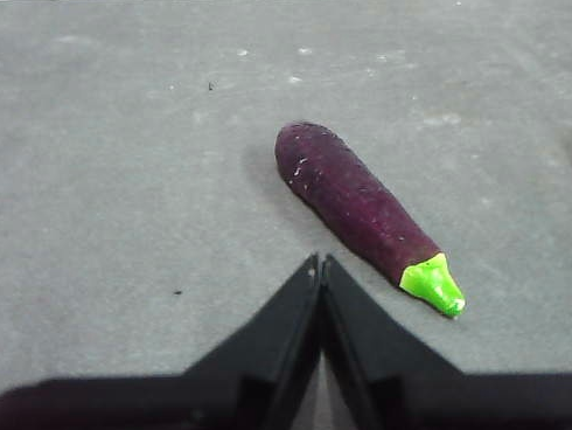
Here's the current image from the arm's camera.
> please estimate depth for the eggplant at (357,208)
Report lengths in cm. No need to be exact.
About 29 cm from the camera.
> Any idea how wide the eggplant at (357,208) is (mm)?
38 mm or so.
